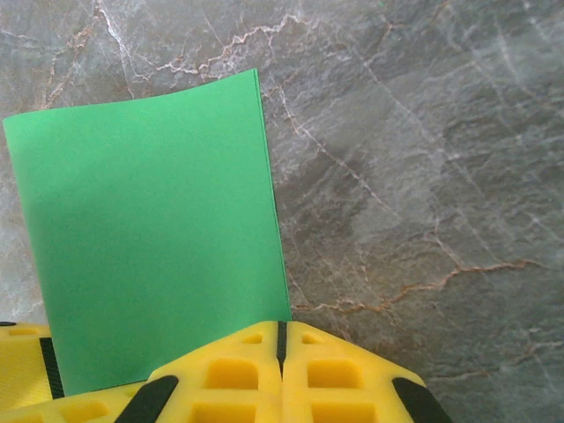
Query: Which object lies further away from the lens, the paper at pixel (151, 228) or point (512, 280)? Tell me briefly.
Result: The paper at pixel (151, 228) is farther.
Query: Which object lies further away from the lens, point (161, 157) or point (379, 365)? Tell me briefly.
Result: Point (161, 157) is farther.
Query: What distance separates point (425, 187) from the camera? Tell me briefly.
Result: 70 mm, roughly.
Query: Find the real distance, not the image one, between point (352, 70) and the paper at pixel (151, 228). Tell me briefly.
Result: About 73 mm, straight-line.
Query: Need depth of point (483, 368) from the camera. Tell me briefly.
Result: Maybe 70 mm.
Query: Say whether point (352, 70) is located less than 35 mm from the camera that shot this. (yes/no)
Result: no
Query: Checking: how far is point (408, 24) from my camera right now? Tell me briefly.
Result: Depth: 66 mm.
